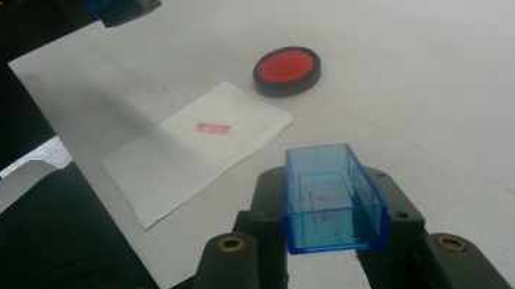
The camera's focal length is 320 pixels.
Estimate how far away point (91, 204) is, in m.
0.273
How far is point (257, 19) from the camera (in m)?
0.422
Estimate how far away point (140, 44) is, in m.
0.436
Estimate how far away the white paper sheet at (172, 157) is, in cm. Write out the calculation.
Actual size: about 14.8 cm
Opposite edges: (122, 194), (256, 98)
Size in the image = sqrt((256 - 122)^2 + (194 - 98)^2) = 165 px
Depth = focal length * actual size / size in the image = 320 * 14.8 / 165 = 28.7 cm
